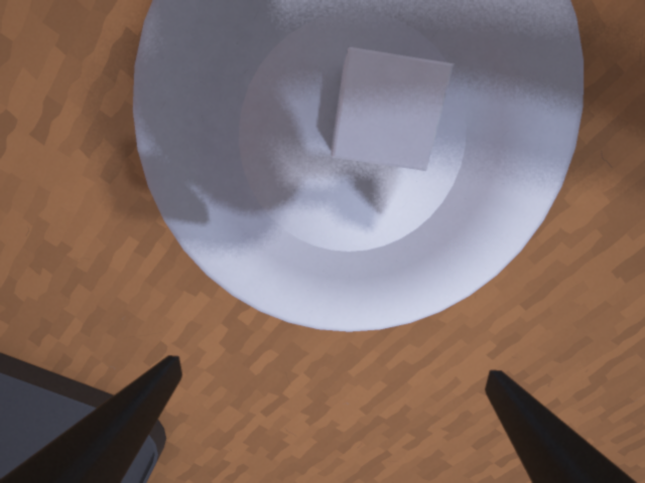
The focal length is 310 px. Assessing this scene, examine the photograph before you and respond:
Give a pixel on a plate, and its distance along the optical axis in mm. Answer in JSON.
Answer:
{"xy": [344, 220], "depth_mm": 203}

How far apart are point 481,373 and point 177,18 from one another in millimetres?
313

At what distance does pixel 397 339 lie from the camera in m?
0.239

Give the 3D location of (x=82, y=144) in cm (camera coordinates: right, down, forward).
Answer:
(-15.1, -6.1, 19.2)

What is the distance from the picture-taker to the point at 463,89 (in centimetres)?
17.4

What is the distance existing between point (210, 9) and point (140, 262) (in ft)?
0.540

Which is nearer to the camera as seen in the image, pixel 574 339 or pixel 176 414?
pixel 574 339

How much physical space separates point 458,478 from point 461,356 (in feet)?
0.478

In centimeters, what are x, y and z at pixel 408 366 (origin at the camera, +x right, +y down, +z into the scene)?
(7.0, 10.2, 24.8)

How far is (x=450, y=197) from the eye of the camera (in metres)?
0.195

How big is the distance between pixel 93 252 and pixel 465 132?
261 mm

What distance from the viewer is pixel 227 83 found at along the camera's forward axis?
6.78 inches

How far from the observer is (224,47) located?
0.164m

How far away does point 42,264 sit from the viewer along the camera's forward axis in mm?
221

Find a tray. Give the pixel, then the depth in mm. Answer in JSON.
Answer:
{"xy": [53, 416], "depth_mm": 268}

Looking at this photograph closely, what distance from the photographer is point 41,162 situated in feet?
0.643

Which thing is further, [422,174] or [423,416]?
[423,416]

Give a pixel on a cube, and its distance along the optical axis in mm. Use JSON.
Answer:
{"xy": [389, 109], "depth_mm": 137}

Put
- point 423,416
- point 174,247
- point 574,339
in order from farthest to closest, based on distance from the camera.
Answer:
1. point 423,416
2. point 574,339
3. point 174,247

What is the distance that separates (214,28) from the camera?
158mm
